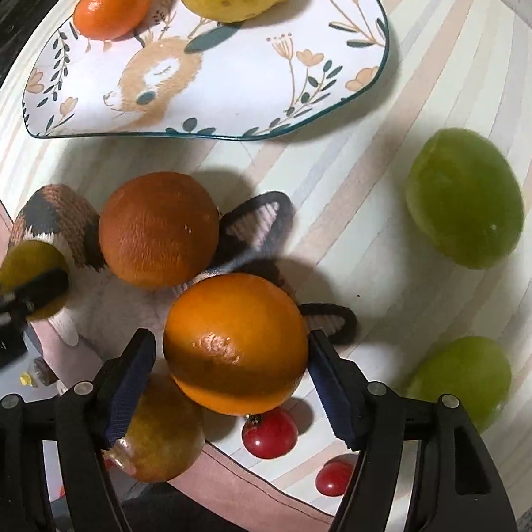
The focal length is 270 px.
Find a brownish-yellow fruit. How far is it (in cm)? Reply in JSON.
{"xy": [158, 229], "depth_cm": 10.2}
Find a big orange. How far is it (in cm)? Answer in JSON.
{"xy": [236, 350], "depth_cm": 9.0}
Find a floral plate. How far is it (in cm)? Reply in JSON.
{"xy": [185, 75], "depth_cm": 13.4}
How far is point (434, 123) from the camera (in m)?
0.102
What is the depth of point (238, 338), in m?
0.090
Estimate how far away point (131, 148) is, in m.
0.157
